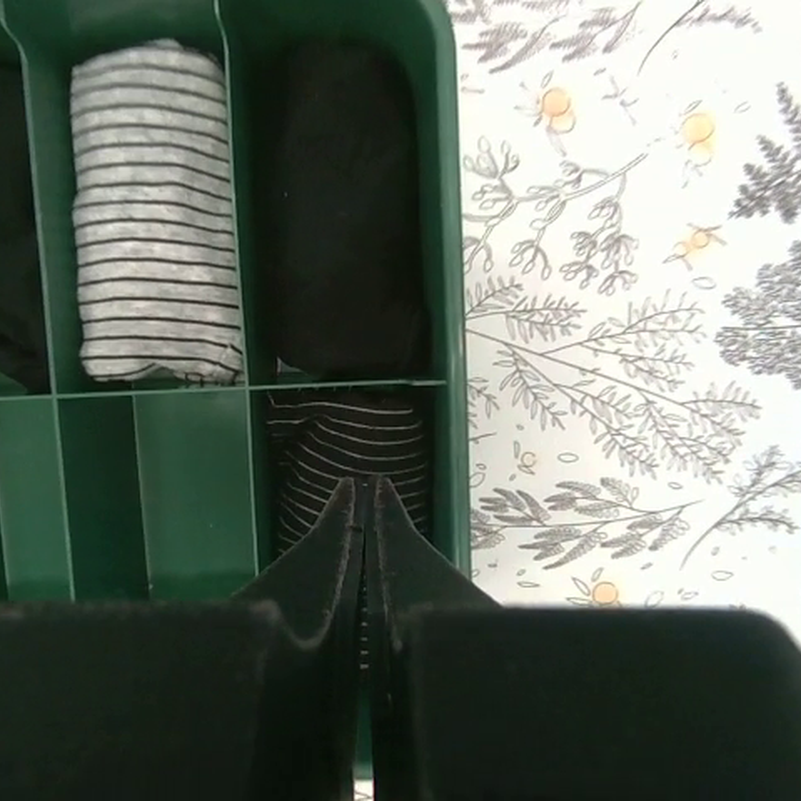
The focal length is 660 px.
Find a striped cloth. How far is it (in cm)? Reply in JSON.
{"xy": [151, 216], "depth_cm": 20.1}
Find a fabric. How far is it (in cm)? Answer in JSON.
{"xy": [341, 212], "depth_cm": 20.8}
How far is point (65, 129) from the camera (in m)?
0.207
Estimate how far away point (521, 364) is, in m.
0.268
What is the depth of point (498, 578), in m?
0.278
